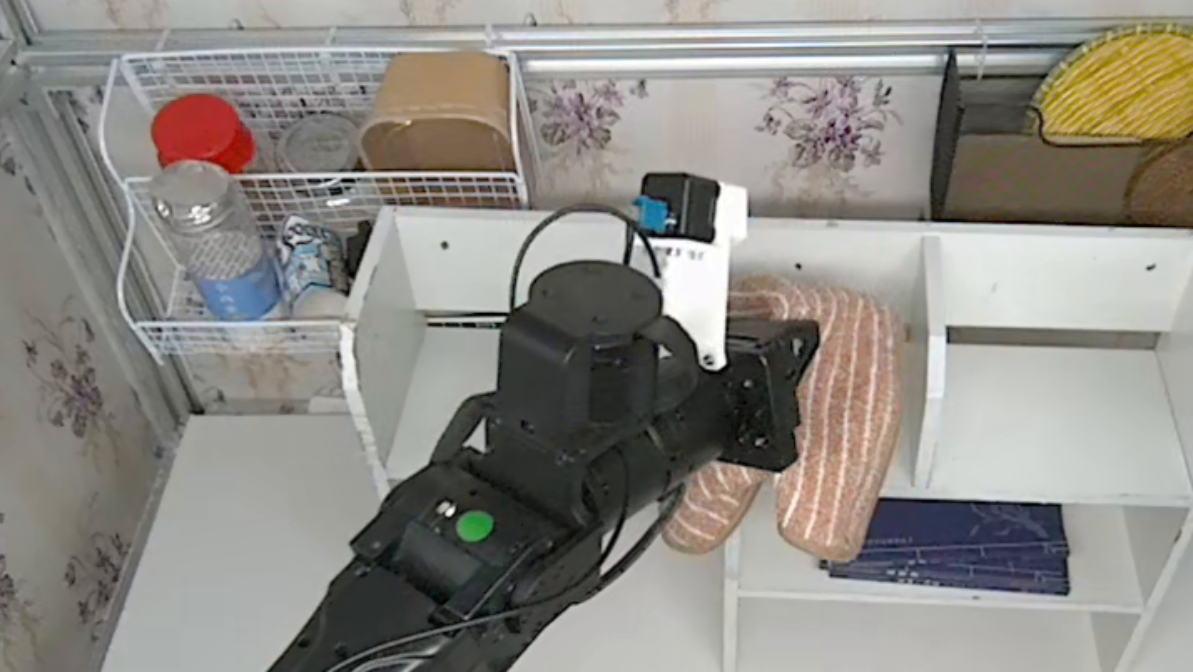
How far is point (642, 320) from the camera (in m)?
0.500
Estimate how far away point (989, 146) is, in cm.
94.7
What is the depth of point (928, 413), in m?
0.779
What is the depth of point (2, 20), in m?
0.918
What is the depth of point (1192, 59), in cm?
94.2
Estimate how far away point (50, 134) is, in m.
0.991
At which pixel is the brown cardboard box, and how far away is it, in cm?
(441, 111), 88.5 cm
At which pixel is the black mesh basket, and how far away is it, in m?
(991, 168), 0.984 m
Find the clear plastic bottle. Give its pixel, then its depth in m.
(226, 263), 0.924 m
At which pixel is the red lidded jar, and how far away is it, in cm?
(201, 126), 93.4 cm
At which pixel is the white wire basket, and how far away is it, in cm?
(256, 181), 93.6 cm
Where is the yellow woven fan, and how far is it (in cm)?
(1138, 81), 96.0 cm
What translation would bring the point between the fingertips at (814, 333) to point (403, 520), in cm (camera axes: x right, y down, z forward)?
-18.4, 10.4, -17.6
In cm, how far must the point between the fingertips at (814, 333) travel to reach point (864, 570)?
28.9
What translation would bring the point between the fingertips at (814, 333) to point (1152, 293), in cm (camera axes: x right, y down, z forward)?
25.2, -5.5, 18.1
